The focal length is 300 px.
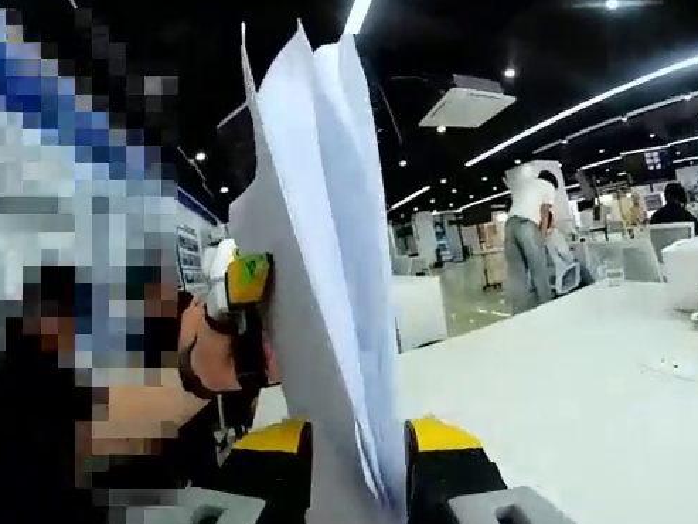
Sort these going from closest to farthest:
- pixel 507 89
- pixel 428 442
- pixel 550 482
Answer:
pixel 428 442, pixel 550 482, pixel 507 89

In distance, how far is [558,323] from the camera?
0.565 m

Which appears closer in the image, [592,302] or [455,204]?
[592,302]

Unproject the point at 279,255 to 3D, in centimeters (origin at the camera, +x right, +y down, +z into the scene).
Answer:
(-4.0, -0.4, 16.8)

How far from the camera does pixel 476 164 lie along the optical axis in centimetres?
486.8

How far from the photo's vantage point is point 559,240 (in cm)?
240.0

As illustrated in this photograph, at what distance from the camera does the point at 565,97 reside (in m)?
2.742

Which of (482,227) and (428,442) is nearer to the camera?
(428,442)

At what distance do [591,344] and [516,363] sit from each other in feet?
0.540

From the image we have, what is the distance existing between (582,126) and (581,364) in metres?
5.459

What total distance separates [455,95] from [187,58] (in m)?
2.569

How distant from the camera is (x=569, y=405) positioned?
269 millimetres

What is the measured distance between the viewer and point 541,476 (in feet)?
0.588

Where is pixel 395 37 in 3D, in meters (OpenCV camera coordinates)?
(0.392, -2.018, 2.075)

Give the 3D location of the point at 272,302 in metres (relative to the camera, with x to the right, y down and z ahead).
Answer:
(-0.048, 0.025, 0.181)

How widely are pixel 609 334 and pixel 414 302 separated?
1706mm

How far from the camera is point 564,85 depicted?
8.255ft

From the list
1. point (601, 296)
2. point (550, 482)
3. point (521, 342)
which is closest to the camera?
point (550, 482)

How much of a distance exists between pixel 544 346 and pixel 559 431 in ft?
0.938

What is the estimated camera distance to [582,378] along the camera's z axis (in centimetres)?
31.4

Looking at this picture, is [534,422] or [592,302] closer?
[534,422]

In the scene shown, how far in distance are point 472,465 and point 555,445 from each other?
0.271m

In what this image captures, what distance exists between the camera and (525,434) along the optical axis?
0.832ft
